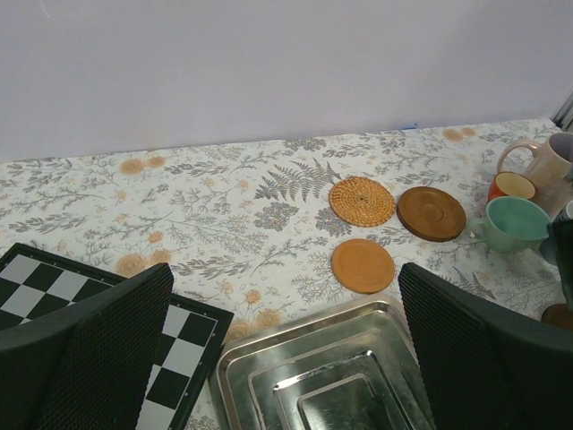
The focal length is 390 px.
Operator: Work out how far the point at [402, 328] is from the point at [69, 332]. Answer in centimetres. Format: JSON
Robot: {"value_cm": 46.7}
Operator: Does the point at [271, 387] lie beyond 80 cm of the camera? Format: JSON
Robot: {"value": false}
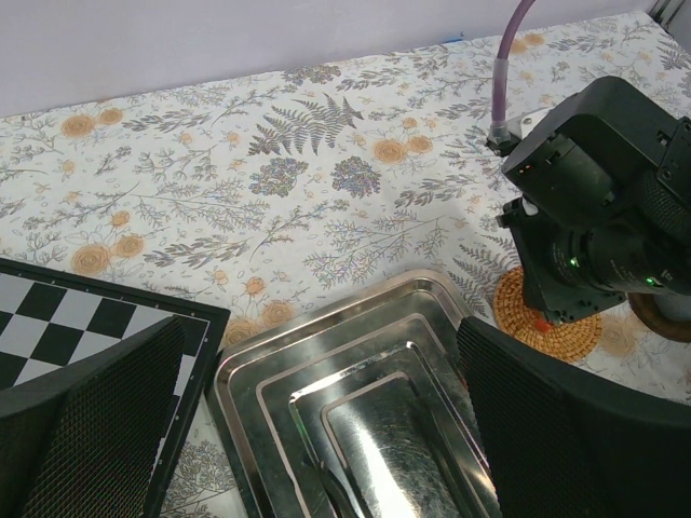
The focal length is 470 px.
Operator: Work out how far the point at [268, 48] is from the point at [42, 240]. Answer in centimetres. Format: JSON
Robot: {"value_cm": 36.2}
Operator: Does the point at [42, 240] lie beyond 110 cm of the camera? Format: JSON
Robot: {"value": false}
